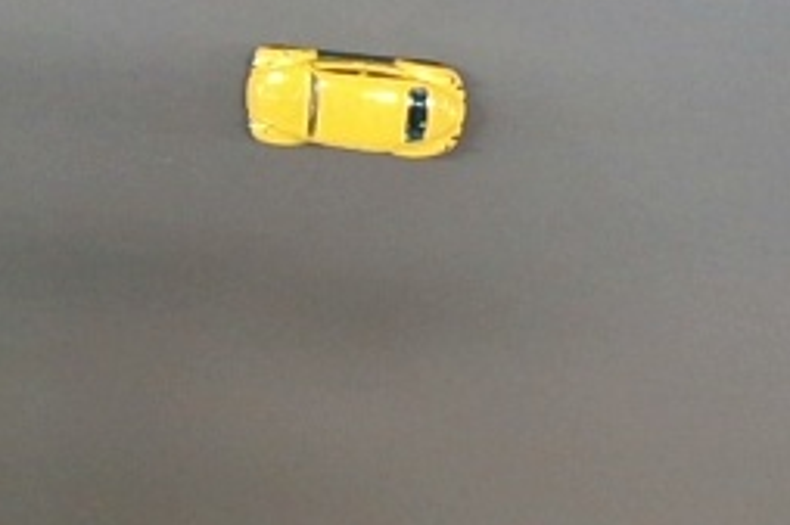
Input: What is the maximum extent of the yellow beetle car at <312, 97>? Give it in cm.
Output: It's about 10.3 centimeters long.
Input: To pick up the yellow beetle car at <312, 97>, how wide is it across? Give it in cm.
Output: I'd put it at 4.5 centimeters.
